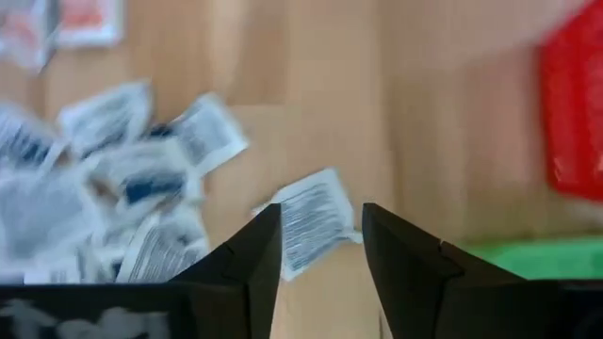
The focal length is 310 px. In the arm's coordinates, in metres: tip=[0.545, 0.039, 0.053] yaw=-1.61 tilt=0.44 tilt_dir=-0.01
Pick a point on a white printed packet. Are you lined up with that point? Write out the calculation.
White printed packet: pixel (317, 219)
Going straight down, the gripper lands at: (320, 212)
Error right in the picture ≈ -0.002 m
Error up in the picture ≈ -0.004 m
Picture right, in the arm's axes = (cos(yaw), sin(yaw)) = (cos(-1.61), sin(-1.61)) = (-0.039, -0.999)
Picture up, in the arm's axes = (-sin(yaw), cos(yaw)) = (0.999, -0.039)
Move = error right × picture right + error up × picture up = -0.002 × (-0.039, -0.999) + (-0.004) × (0.999, -0.039) = (-0.004, 0.002) m
New position = tip + move = (0.545, 0.039) + (-0.004, 0.002) = (0.541, 0.041) m
Length of the move = √((-0.004)² + 0.002²) = 0.004 m
Lined up (within 0.02 m)? 0.004 < 0.02, so yes
